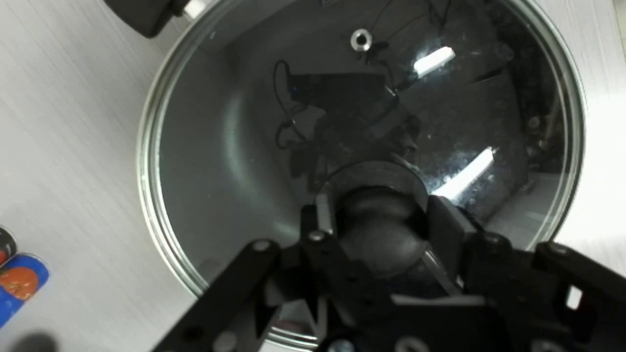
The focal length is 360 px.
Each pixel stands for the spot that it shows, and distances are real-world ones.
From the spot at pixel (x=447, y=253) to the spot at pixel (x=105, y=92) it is 30 cm.
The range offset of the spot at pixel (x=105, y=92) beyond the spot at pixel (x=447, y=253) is 16 cm.
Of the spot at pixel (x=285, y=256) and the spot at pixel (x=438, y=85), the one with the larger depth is the spot at pixel (x=438, y=85).
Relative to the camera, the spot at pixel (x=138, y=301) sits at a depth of 39 cm.
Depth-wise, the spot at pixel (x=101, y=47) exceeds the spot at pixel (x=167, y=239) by 8 cm.
